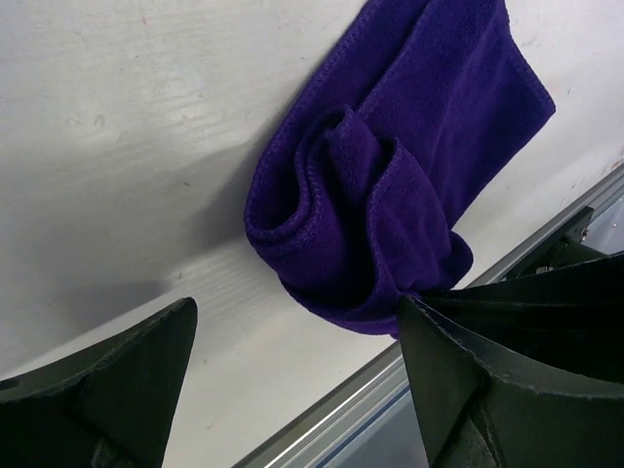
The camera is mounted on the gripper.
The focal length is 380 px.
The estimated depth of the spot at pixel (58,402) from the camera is 66 mm.
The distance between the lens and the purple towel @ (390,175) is 156 mm.
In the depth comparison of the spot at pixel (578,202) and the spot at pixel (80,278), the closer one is the spot at pixel (80,278).
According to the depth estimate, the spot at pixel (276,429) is 263 mm from the camera.
